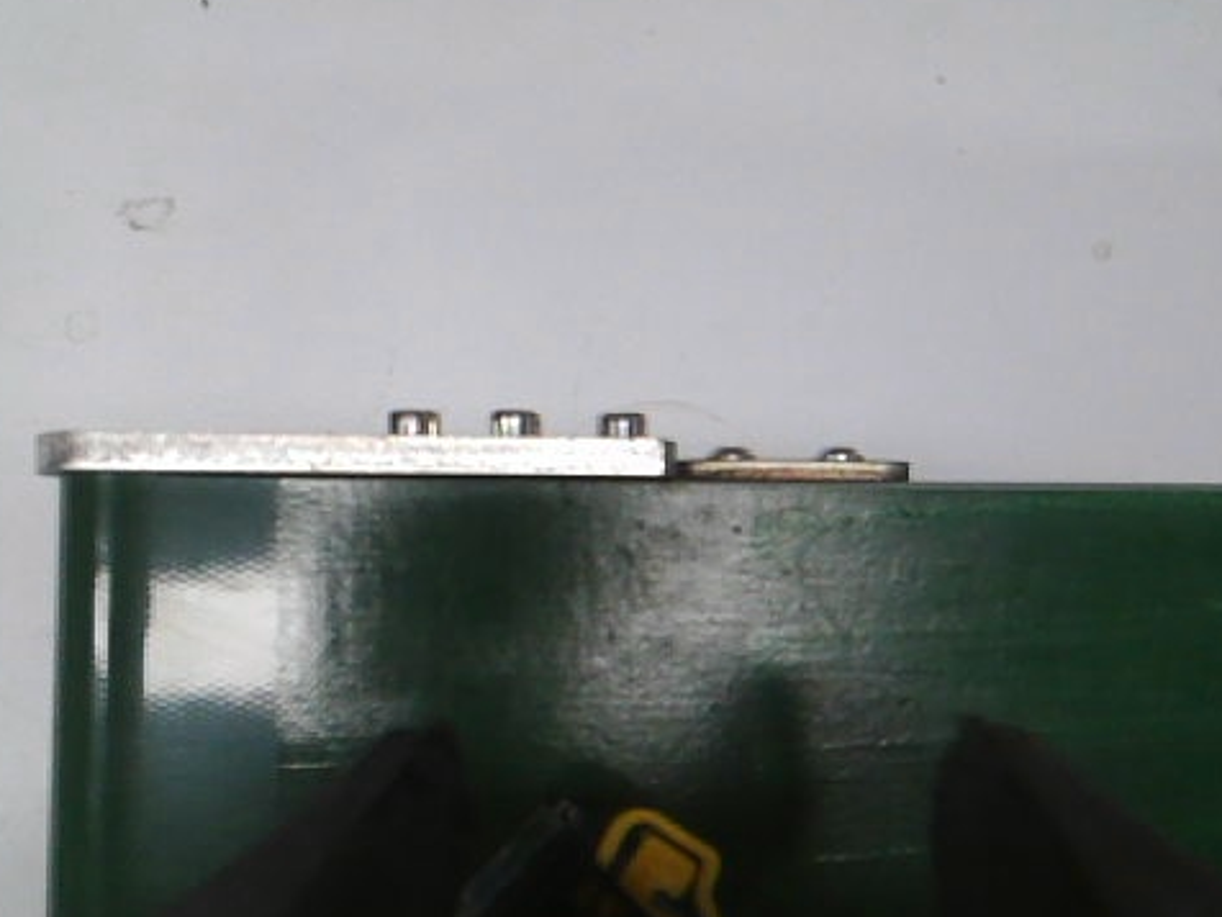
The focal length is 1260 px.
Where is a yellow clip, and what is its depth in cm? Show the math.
Position in the image: (653, 859)
Edges: (606, 833), (717, 907)
Size in pixels = √((717 − 606)² + (907 − 833)²) = 133 px
Physical size ≈ 1.8 cm
Depth = focal length × physical size / size in pixels = 1260 × 1.8 / 133 = 17.1 cm
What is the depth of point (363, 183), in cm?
23.3
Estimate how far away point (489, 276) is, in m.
0.24
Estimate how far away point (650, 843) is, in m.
0.16
